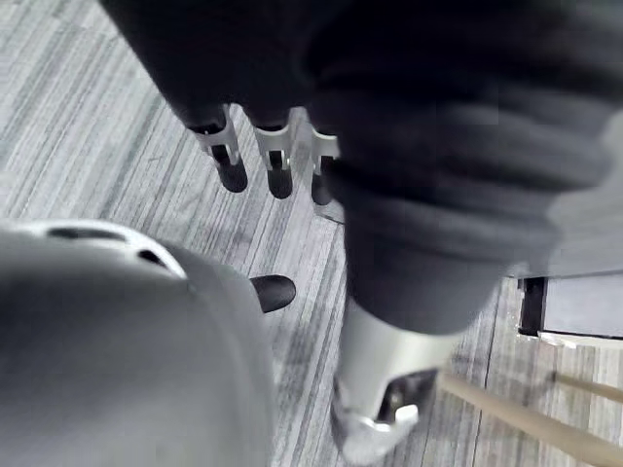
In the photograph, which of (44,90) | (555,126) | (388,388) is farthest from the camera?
(44,90)

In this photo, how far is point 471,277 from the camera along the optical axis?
0.076m

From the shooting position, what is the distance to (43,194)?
1.731 feet

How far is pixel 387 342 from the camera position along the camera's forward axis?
0.237 feet

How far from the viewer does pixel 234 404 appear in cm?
10.3

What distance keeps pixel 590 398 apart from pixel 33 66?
4.462 feet

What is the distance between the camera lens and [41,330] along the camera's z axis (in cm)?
6.6

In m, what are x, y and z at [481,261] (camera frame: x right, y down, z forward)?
(0.041, 0.004, 0.075)

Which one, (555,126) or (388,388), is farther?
(388,388)

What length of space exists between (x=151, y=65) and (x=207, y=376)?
0.090 meters

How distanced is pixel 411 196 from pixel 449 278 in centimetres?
2.4

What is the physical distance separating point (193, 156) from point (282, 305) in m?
0.356

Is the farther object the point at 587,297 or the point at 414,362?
the point at 587,297

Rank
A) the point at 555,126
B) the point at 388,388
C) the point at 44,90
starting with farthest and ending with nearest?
the point at 44,90
the point at 388,388
the point at 555,126

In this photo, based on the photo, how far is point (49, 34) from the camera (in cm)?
57.7

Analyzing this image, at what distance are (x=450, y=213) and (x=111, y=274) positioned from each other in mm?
95

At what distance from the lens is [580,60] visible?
4.8 centimetres

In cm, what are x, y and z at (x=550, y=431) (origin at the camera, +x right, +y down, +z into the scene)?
(26.1, 21.2, 33.2)

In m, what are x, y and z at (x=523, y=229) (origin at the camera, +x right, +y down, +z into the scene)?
(0.051, -0.004, 0.074)

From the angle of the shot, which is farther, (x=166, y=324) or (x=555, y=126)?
(x=166, y=324)

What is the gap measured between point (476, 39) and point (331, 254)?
22.42 inches

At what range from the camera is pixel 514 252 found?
0.076 m

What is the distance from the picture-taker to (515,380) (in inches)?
24.75
